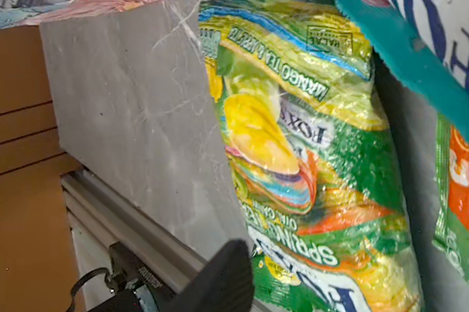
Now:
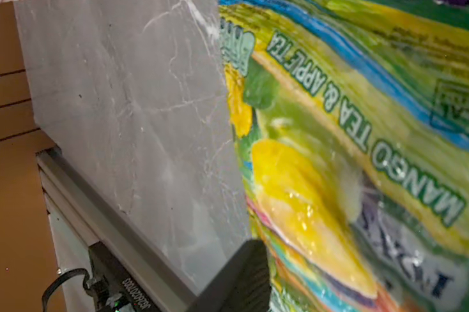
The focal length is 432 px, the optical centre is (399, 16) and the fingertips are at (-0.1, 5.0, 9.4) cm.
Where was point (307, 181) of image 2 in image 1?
[256, 113]
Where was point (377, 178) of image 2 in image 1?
[285, 85]
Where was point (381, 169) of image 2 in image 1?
[286, 79]
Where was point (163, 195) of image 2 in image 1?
[169, 183]
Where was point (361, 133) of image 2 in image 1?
[275, 64]
